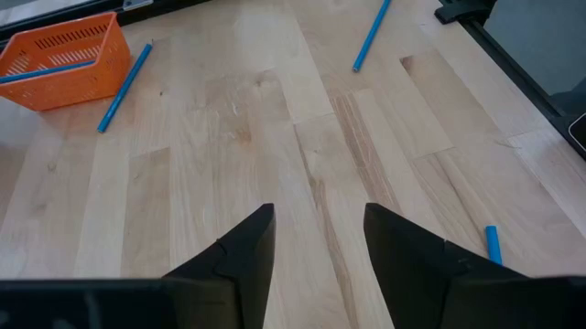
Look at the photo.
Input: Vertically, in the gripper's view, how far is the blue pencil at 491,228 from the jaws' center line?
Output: Go 0.070 metres down.
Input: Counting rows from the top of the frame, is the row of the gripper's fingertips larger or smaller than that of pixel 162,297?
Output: The row number is smaller for the gripper's fingertips.
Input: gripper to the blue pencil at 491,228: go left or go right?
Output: Right, that's it.
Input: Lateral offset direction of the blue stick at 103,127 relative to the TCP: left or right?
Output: Left, judging by the image.
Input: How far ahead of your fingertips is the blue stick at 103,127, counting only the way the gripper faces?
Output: Around 0.260 metres to go.
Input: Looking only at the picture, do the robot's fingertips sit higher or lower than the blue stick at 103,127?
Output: The robot's fingertips are lower in the picture.
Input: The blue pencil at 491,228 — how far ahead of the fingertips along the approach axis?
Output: It's 0.106 metres.
